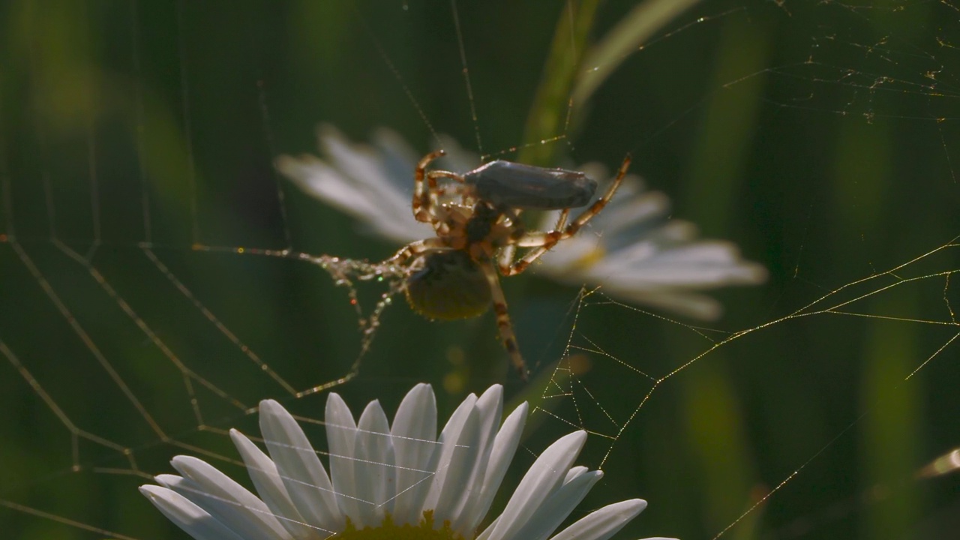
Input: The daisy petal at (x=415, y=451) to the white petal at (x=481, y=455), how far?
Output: roughly 0.6 cm
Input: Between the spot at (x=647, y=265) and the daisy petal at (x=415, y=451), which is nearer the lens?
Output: the daisy petal at (x=415, y=451)
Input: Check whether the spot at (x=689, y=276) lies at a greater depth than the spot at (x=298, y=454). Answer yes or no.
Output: yes
